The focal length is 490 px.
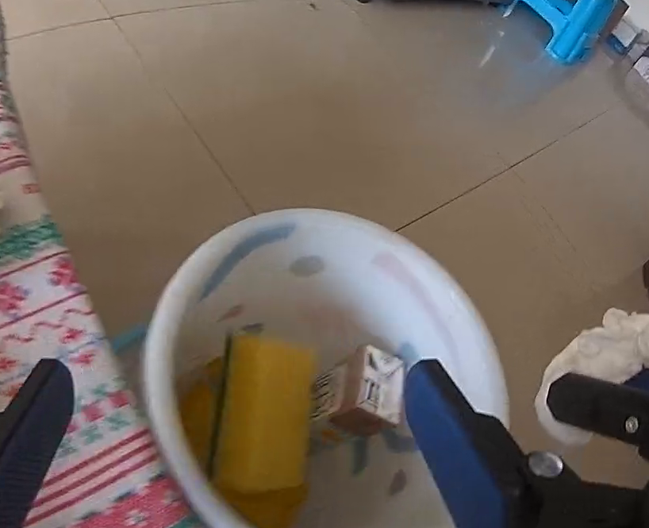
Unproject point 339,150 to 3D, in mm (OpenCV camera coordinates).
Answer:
(27, -182, 777)

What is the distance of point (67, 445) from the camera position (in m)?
0.148

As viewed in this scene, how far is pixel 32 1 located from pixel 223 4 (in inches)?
15.32

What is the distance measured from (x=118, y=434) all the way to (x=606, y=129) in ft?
5.585

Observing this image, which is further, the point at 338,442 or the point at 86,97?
the point at 86,97

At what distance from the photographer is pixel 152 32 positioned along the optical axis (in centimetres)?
76.1

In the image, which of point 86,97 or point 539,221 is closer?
point 86,97

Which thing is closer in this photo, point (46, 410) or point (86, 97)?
point (46, 410)

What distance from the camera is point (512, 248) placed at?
2.742 ft

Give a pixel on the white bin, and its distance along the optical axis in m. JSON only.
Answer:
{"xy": [485, 366], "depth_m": 0.261}

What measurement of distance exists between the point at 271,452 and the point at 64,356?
6.03 inches

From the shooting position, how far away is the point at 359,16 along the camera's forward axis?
1.077 m

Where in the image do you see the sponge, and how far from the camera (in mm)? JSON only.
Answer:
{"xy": [263, 414], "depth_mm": 285}

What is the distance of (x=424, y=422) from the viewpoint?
105 mm

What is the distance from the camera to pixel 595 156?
1.236 m

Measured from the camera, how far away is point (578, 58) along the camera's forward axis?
169.1 centimetres

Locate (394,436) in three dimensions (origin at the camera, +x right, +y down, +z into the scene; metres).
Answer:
(0.051, 0.118, 0.322)

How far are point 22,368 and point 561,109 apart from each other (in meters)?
1.498

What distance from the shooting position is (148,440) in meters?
0.163
